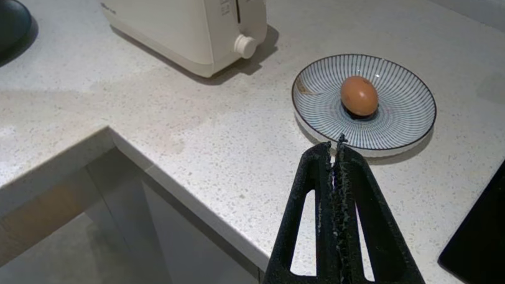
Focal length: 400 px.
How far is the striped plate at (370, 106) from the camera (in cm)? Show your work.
Actual size ≈ 18.3 cm
Opposite edges: (295, 80), (431, 127)
Apparent size = √((431 − 295)² + (127 − 80)²) = 144 px
Distance = focal length × actual size / apparent size = 400 × 18.3 / 144 = 50.8 cm
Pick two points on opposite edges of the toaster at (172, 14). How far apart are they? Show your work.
Actual size ≈ 23.1 cm
Opposite edges: (104, 14), (265, 14)
Apparent size = 265 − 104 = 161 px
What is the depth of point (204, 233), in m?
0.526
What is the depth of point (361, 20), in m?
0.689
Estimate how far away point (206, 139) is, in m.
0.483
